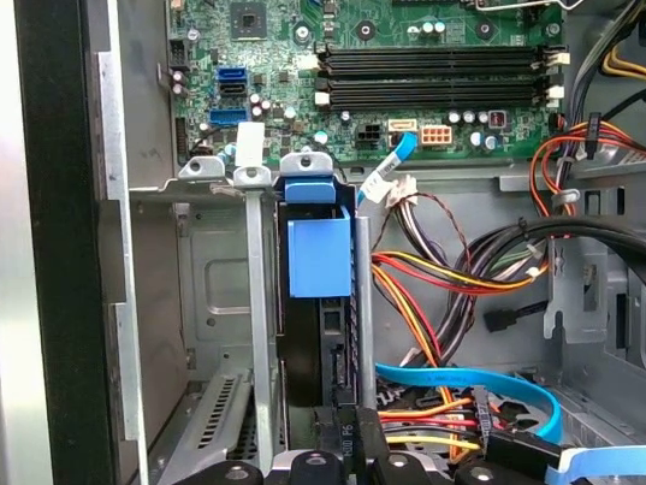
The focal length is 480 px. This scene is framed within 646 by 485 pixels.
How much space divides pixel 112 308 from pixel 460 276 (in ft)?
0.545

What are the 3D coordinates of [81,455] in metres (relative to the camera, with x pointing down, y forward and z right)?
(0.065, 0.144, -0.074)

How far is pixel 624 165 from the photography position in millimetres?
240

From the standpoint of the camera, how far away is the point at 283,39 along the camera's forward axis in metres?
0.291

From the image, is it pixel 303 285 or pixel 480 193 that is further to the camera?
pixel 480 193

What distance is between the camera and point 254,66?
0.291 meters

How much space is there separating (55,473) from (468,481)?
0.123 meters

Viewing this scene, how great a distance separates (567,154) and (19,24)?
0.935ft

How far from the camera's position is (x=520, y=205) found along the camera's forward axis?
31.7 cm

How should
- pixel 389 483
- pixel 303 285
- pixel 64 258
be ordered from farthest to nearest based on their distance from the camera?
pixel 303 285 > pixel 64 258 > pixel 389 483

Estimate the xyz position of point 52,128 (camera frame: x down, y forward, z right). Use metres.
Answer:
(-0.033, 0.137, -0.079)

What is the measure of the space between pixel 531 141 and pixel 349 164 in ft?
0.384

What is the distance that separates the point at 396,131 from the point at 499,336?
15.7 centimetres

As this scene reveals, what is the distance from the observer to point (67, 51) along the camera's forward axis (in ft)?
0.447

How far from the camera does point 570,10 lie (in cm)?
30.3

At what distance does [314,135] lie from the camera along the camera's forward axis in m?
0.295

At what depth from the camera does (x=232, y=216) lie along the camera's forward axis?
0.311 metres

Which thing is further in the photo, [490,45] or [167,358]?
[490,45]

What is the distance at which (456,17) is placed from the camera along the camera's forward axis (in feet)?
0.971

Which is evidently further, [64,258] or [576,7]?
[576,7]

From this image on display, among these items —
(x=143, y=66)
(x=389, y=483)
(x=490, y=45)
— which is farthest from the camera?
(x=490, y=45)

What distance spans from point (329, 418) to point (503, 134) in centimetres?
22.2

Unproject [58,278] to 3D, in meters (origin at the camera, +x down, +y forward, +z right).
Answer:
(0.011, 0.140, -0.079)
